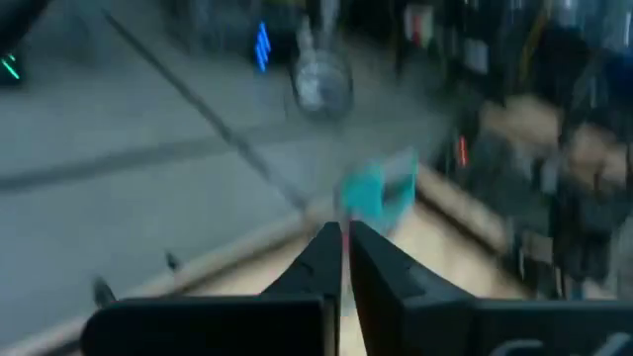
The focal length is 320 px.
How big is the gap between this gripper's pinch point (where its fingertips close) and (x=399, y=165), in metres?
0.336

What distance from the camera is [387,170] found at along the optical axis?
1.335ft

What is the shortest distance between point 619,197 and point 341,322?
1.651 ft

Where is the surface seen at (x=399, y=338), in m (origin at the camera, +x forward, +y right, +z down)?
(0.060, 0.015, 0.030)

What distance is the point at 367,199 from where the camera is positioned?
41.8 centimetres

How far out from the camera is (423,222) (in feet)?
2.483

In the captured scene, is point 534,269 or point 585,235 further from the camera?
point 534,269

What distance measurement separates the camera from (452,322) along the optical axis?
42 mm

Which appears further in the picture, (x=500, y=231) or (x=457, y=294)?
(x=500, y=231)

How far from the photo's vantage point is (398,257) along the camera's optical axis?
77mm

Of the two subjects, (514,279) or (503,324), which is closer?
(503,324)

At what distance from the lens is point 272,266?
53.4 cm

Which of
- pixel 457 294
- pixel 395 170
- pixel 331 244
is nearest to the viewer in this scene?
pixel 457 294

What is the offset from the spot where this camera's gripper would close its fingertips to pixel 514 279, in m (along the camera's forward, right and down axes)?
(0.588, 0.421, 0.197)

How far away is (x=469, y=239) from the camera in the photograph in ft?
2.487

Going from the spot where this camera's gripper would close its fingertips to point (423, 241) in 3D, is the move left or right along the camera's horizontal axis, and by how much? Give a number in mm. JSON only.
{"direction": "right", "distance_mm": 222}

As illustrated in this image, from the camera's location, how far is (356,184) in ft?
1.390

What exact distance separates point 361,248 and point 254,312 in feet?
0.173

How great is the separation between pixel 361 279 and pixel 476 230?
79.0 cm

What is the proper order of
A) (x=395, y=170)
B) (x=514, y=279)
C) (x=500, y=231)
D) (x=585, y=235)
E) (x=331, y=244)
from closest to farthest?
(x=331, y=244), (x=395, y=170), (x=585, y=235), (x=514, y=279), (x=500, y=231)

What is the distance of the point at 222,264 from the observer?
1.664 ft

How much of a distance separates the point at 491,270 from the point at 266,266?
497 mm

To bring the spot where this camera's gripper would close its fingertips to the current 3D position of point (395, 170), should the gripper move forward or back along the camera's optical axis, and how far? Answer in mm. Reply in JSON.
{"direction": "forward", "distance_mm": 314}

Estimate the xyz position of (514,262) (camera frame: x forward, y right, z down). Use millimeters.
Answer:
(733, 452, 188)

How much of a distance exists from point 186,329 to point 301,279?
1.27 inches

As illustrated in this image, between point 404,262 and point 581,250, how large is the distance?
625mm

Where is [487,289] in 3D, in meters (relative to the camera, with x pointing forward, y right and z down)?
(0.651, 0.345, 0.221)
